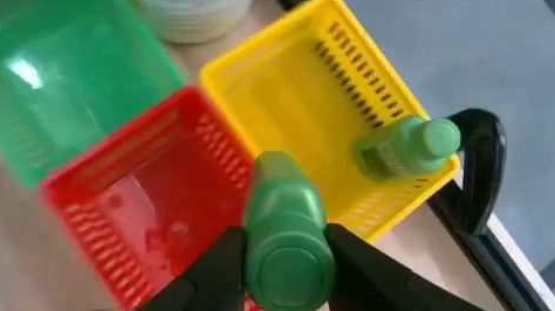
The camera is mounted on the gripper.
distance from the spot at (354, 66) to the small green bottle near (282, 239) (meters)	0.224
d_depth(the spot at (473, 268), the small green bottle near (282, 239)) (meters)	0.230
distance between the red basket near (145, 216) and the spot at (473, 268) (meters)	0.263
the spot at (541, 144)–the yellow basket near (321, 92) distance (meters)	1.178
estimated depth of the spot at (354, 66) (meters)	0.284
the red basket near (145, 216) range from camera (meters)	0.269
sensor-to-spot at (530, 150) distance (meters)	1.196
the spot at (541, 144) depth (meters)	1.205
